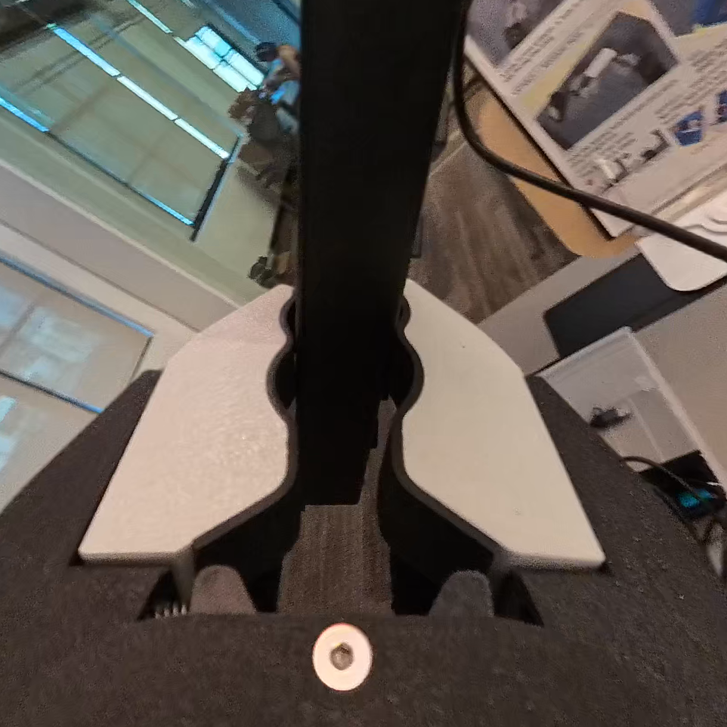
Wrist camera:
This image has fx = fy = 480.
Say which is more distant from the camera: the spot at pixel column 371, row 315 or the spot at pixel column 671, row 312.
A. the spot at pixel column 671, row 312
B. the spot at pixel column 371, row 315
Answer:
A.
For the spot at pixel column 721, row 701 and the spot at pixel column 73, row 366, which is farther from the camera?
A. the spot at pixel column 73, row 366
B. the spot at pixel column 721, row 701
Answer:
A.
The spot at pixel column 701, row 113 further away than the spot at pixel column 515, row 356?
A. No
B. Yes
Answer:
A.
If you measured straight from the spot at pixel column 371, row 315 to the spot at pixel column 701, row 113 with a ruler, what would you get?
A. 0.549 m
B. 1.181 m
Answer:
A.
